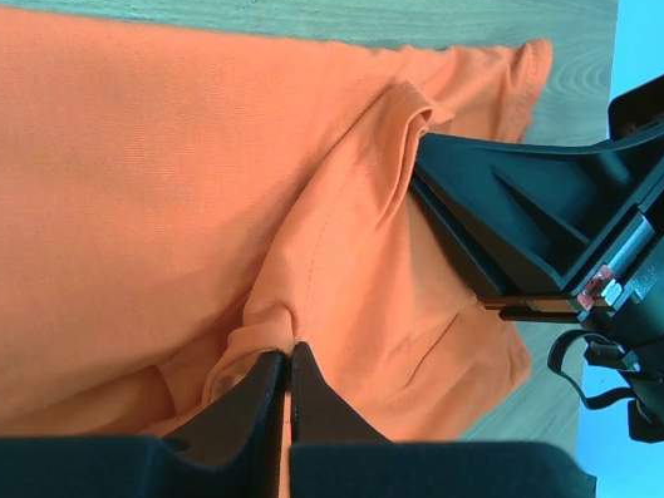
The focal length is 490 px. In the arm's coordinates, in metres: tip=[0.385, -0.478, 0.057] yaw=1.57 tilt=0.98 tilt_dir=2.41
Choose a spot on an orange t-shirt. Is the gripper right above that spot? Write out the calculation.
Orange t-shirt: at (144, 206)
Going straight down, the gripper lands at: (242, 337)
Error right in the picture: about -0.031 m
Error up in the picture: about 0.045 m
Picture right, in the arm's axes = (cos(yaw), sin(yaw)) = (cos(1.57), sin(1.57)) = (0.001, 1.000)
Picture up, in the arm's axes = (-sin(yaw), cos(yaw)) = (-1.000, 0.001)
Move = error right * picture right + error up * picture up = -0.031 * (0.001, 1.000) + 0.045 * (-1.000, 0.001) = (-0.045, -0.031) m
Target = tip + move = (0.385, -0.478) + (-0.045, -0.031) = (0.340, -0.509) m
Length of the move = sqrt((-0.045)^2 + (-0.031)^2) = 0.055 m
Lined up (within 0.02 m)? 0.055 >= 0.02, so no
